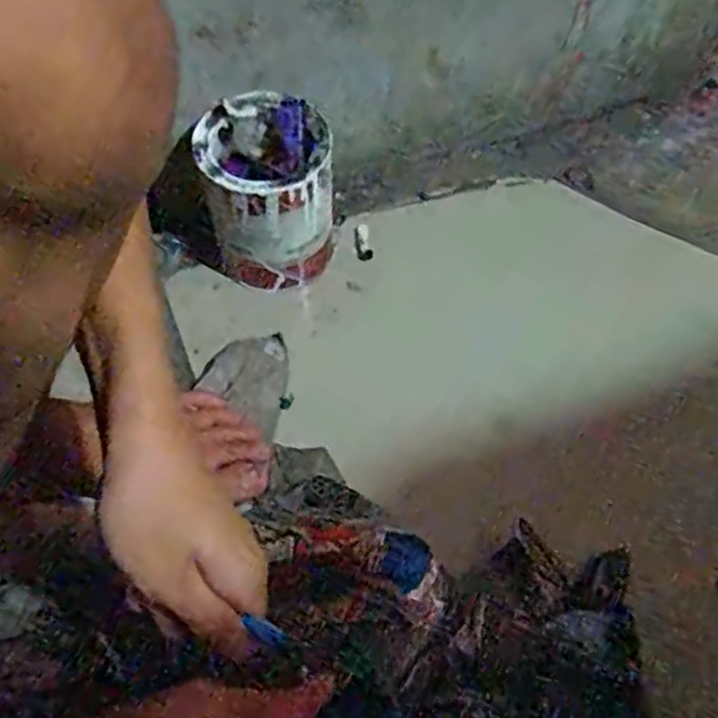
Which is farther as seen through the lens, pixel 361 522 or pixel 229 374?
pixel 229 374

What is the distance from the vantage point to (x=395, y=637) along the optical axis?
19.46 inches

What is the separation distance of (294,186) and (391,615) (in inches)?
12.72

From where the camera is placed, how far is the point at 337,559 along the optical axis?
508 millimetres

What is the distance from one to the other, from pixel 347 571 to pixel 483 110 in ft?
1.522

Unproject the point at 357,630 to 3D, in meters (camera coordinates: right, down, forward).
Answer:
(-0.001, 0.186, 0.497)

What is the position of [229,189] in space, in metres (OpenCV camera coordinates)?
(-0.099, -0.130, 0.554)

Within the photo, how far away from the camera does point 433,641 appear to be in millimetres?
491

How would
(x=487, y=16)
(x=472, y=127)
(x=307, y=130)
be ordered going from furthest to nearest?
(x=472, y=127), (x=487, y=16), (x=307, y=130)

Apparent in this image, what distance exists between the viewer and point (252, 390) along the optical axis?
1.985 ft

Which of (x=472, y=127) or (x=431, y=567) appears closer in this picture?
(x=431, y=567)

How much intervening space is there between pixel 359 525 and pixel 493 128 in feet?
1.432

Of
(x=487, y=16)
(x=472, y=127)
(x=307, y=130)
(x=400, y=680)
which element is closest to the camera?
(x=400, y=680)

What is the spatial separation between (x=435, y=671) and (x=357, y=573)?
0.269ft

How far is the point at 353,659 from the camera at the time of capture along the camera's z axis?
490 millimetres

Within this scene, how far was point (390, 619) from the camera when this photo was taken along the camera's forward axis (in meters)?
0.499

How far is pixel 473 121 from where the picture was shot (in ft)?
2.363

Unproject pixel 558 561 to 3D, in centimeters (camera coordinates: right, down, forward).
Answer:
(14.3, 14.5, 51.7)

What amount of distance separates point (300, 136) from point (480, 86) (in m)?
0.221

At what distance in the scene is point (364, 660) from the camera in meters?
0.490

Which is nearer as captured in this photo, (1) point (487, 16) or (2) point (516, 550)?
(2) point (516, 550)

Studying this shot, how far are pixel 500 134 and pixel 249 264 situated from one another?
303mm

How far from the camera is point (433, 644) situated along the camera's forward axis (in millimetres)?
490
